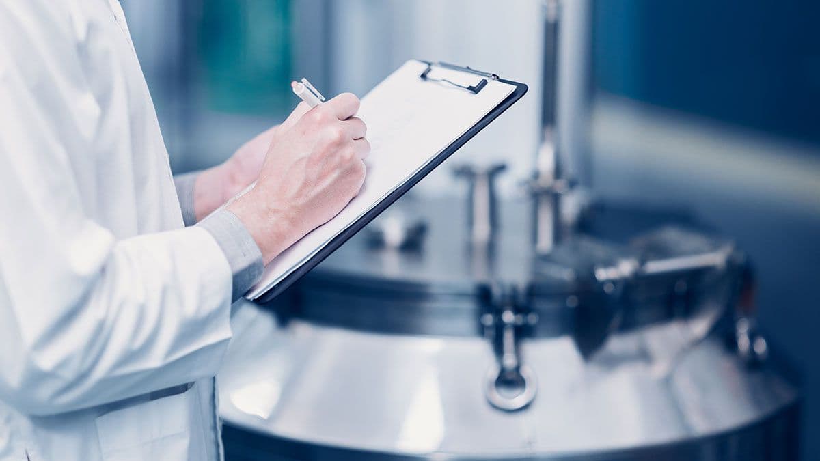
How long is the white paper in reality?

11.0 inches

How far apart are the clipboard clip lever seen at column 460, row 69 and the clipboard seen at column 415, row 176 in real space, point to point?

6.4 inches

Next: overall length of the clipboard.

11.1 inches

